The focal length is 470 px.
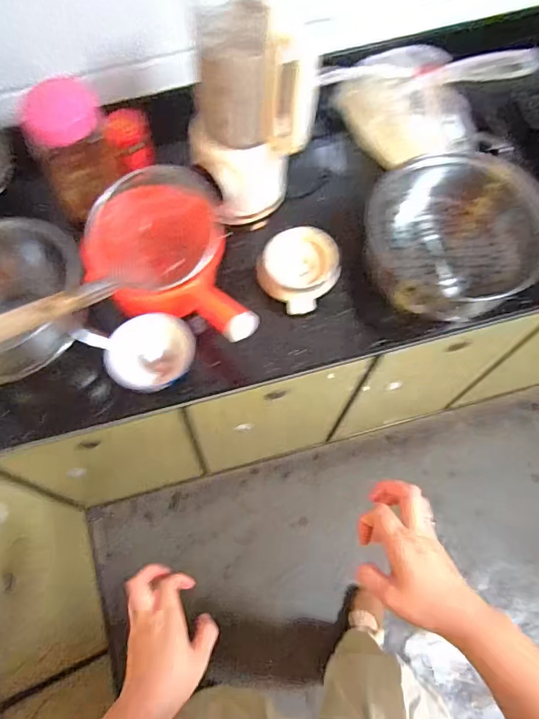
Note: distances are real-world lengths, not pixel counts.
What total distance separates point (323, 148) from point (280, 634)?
119.4cm

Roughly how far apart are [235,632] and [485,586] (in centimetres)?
74.4

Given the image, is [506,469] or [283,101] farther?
[506,469]

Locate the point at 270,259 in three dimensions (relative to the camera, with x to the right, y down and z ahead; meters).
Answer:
(-0.001, -0.153, 0.787)

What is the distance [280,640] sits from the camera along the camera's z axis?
4.005 feet

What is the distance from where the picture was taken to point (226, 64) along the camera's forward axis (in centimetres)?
65.7

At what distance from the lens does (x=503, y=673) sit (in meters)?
0.354

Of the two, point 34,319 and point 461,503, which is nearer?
point 34,319

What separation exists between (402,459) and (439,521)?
218 millimetres

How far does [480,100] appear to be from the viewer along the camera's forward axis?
0.999 m

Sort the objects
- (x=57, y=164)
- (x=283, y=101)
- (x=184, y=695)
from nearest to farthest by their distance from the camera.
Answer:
(x=184, y=695)
(x=283, y=101)
(x=57, y=164)

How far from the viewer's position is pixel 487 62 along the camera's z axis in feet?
2.552

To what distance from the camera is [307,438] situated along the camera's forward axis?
1.458m

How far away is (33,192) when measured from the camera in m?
0.896

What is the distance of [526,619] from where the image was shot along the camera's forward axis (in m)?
1.323

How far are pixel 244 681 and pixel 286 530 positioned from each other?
1.396 ft

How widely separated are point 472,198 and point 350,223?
0.821ft

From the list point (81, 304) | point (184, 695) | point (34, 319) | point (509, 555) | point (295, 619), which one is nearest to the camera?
point (184, 695)

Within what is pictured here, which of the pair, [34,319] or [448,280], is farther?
[448,280]

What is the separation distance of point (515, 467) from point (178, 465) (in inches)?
40.69

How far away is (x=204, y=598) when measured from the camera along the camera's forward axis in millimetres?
1272

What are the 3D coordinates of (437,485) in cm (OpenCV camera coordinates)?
(52.3, 40.4, 147.6)

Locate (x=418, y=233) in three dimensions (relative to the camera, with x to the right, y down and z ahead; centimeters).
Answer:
(24.9, -20.4, 86.1)
